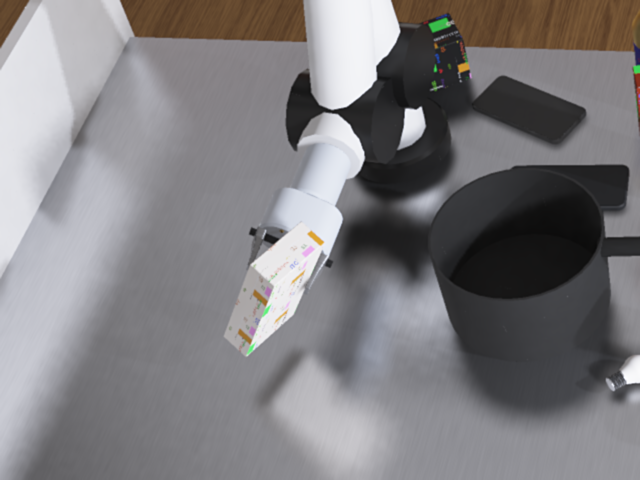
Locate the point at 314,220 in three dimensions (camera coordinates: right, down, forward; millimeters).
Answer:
(-6, -23, 1763)

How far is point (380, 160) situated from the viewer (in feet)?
6.10

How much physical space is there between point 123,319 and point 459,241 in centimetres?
43.9

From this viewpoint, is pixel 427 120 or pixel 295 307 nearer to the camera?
pixel 295 307

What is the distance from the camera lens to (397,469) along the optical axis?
1688 millimetres

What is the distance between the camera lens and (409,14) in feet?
12.03

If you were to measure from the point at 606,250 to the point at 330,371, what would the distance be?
1.166 feet

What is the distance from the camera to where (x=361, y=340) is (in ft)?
5.97

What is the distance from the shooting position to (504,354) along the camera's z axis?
1.74 m

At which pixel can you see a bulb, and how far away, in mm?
[626, 373], 1674 mm

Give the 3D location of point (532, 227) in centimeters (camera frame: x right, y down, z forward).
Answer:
(25.8, -1.5, 185.6)

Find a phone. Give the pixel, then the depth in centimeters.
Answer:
[529,109], 200.3 centimeters

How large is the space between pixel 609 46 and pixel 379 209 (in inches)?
64.30

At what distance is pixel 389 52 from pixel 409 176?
0.19m

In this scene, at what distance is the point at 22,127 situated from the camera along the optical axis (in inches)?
80.88

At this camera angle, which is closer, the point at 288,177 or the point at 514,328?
the point at 514,328

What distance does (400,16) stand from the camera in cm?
366.8

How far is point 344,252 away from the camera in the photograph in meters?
1.92

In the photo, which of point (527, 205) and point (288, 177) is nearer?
point (527, 205)
